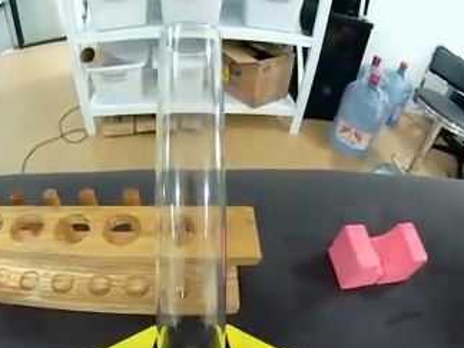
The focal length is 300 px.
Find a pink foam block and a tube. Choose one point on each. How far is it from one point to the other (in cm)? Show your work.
Pink foam block: at (385, 258), depth ≈ 23.5 cm
Tube: at (192, 108), depth ≈ 10.1 cm
Offset across the image ≈ 18.5 cm
Depth offset = 23.5 - 10.1 = 13.4 cm
Distance = √(offset across the image² + depth offset²) = √(18.5² + 13.4²) = 22.8 cm
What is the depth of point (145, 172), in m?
0.308
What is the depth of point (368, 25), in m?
1.185
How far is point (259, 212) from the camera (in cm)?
28.3
